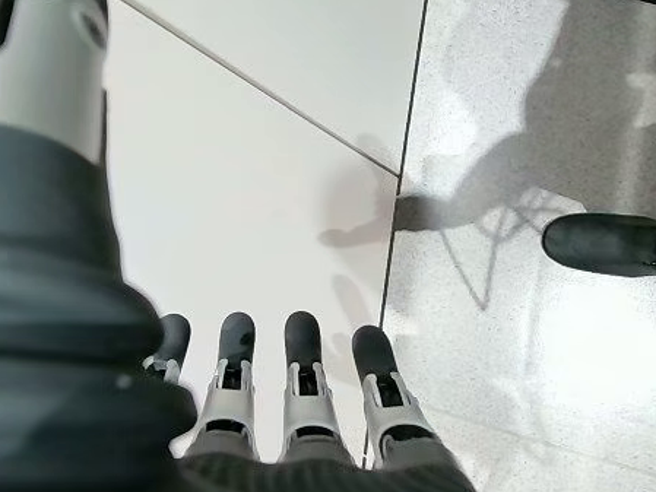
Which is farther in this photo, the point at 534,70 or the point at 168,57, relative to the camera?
the point at 534,70

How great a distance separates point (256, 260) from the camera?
1.039ft

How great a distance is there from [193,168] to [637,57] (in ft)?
1.866

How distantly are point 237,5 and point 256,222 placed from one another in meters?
0.133

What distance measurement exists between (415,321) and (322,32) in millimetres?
409

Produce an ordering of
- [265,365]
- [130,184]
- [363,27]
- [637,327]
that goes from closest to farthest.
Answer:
[130,184], [265,365], [363,27], [637,327]

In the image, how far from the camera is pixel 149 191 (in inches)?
8.56

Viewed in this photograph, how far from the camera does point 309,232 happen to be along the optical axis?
0.386 m

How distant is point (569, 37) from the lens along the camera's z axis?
24.14 inches

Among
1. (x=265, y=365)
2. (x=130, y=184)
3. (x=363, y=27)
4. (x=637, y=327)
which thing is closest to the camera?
(x=130, y=184)

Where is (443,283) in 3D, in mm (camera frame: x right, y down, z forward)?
(147, 50, 642)

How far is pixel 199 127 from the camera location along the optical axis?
0.247m

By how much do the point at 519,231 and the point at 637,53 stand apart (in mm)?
232

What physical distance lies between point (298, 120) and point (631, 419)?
0.512 meters

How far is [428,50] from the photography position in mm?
656

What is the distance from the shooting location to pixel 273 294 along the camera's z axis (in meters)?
0.344

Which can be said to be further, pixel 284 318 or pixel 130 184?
pixel 284 318

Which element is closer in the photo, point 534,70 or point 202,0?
point 202,0

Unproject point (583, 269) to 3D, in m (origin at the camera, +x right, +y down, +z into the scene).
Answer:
(0.287, 0.026, 0.596)

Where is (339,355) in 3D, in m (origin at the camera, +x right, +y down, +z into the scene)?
(0.010, 0.111, 0.479)

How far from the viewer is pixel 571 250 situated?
1.921 ft

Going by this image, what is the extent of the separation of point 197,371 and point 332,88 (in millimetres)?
255

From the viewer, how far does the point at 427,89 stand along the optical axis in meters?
0.654
